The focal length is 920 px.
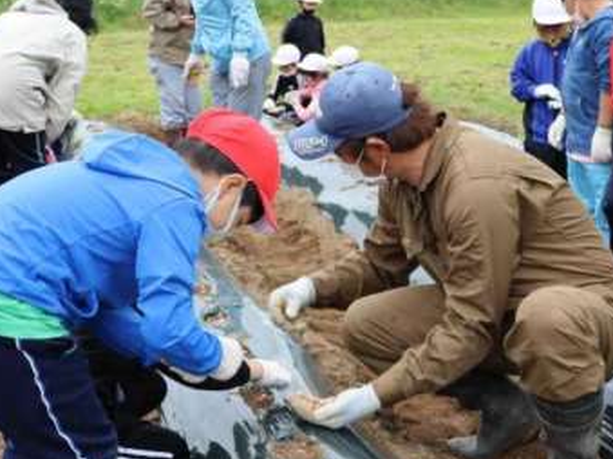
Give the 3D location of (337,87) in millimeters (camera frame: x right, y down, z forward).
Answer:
(82, -369, 2438)

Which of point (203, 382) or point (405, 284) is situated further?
point (405, 284)

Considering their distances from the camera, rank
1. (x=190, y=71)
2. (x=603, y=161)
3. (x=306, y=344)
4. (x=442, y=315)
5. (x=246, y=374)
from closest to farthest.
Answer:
(x=246, y=374), (x=442, y=315), (x=306, y=344), (x=603, y=161), (x=190, y=71)

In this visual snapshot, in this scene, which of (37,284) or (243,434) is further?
(243,434)

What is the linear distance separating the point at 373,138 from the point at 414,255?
0.47 metres

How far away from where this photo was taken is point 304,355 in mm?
3263

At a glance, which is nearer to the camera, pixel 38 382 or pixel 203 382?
pixel 38 382

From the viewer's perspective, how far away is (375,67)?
2.50 meters

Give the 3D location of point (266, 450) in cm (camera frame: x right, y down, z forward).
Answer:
(-11, 62, 254)

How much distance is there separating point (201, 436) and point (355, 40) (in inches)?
523

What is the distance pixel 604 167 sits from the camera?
4.53 meters

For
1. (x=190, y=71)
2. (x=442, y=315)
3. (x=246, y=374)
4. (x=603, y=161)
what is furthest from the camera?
(x=190, y=71)

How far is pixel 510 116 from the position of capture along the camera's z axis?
8379 mm

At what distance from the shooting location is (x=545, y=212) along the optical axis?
8.28 ft

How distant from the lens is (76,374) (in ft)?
6.61

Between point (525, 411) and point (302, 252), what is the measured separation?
2366mm

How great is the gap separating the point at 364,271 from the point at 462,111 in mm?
5676

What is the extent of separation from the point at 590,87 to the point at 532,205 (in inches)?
85.5

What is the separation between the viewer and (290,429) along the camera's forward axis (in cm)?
263

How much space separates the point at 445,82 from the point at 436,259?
7973 mm

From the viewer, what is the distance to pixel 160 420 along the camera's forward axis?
294 centimetres

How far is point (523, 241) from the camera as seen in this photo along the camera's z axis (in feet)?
8.43

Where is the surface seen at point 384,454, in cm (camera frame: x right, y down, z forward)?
(23, 66, 267)
